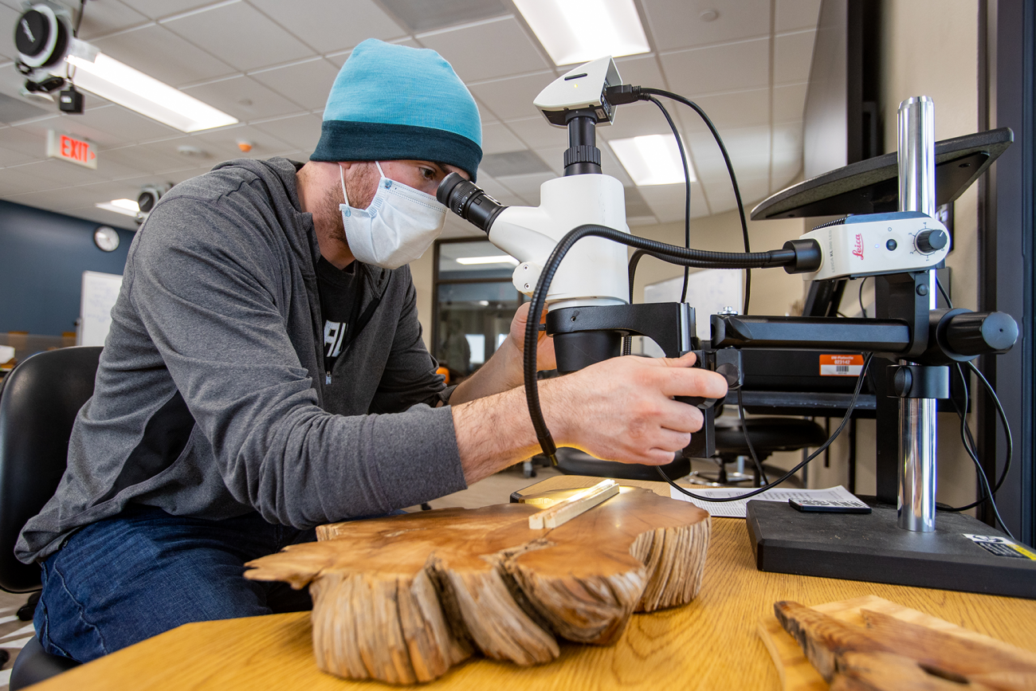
Q1. From the camera, how far is the white paper at 765,497?
A1. 79.3 centimeters.

Q2. From the camera, how far is the white control box at 880,245?
A2. 58.9 centimeters.

Q3. I'm curious how long the white control box at 880,245 is.
A3. 13.5 centimeters.

